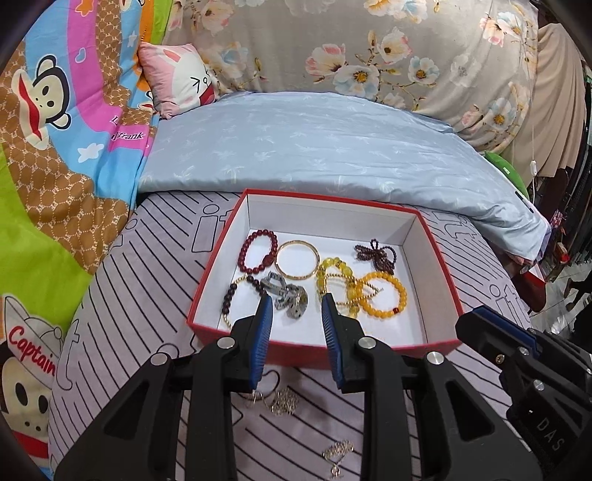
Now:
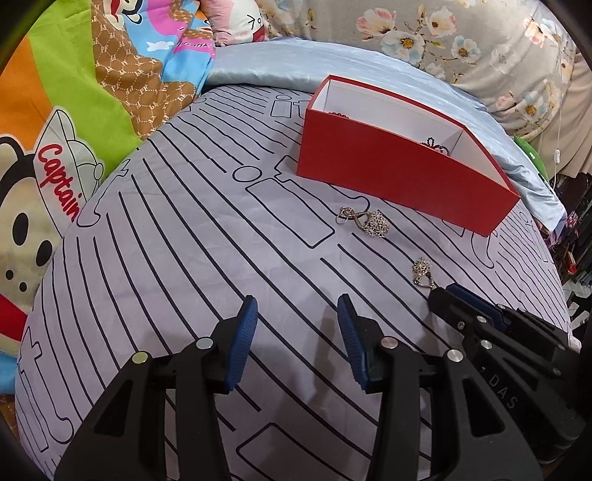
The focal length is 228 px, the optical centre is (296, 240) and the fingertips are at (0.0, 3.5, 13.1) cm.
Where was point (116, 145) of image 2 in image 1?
[64, 301]
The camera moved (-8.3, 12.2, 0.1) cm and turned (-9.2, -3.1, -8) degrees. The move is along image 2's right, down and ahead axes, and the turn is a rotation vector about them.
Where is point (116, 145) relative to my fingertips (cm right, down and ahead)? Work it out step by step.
Same point in image 1: (64, 301)
Lens distortion: too large to triangulate
Depth ~ 18.9 cm
Right of the camera ~ -21.2 cm
Down from the camera ~ -11.3 cm
Offset = (right, down, depth) - fingertips = (-21.2, -11.3, 18.9) - (0.0, 3.5, 13.1) = (-21.2, -14.8, 5.8) cm
If I closed now, would that point be between the fingertips? no
